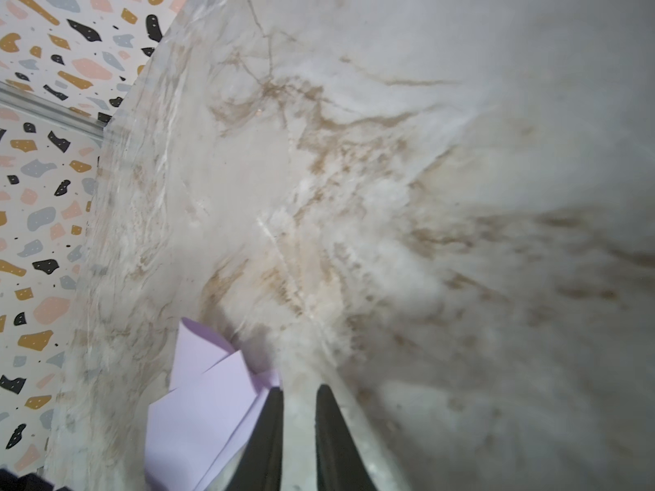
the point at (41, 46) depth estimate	0.420 metres
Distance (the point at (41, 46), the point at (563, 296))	0.725 metres
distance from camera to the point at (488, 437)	0.077 metres
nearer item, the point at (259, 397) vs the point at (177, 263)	The point at (259, 397)
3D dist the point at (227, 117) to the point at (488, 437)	0.220 metres
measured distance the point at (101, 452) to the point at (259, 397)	0.293 metres
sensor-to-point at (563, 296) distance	0.073 metres
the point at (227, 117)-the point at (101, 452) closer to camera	The point at (227, 117)
